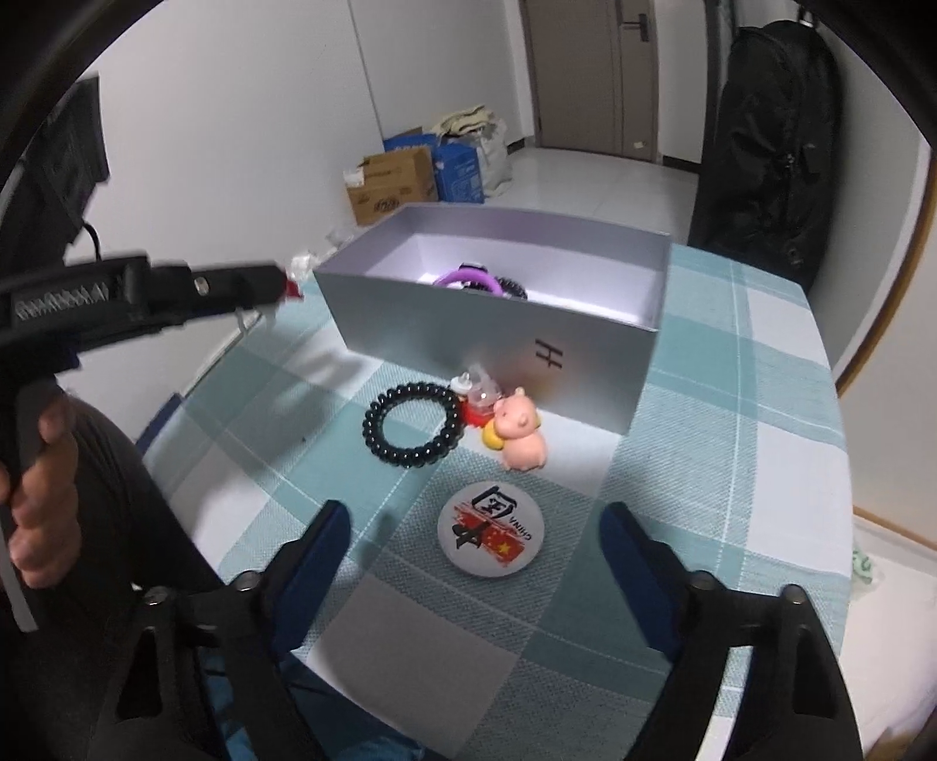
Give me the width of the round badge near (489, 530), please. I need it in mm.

Around 42 mm.

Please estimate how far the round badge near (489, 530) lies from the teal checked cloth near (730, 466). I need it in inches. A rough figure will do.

Around 5 in.

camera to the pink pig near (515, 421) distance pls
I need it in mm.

Around 149 mm.

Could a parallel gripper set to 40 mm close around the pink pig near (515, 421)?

Yes.

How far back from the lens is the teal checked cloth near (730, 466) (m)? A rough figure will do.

Around 0.14 m.

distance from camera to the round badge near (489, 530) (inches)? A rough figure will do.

Around 5 in.

